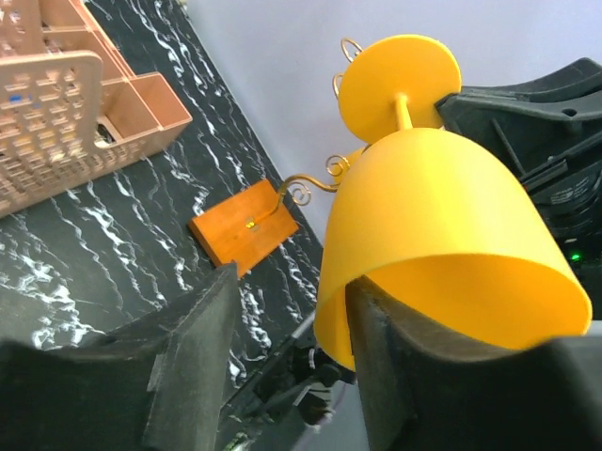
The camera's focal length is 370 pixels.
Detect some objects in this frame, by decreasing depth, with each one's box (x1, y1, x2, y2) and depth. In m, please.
- gold metal glass holder: [246, 154, 350, 229], 0.538 m
- beige plastic dish rack: [0, 0, 192, 217], 0.311 m

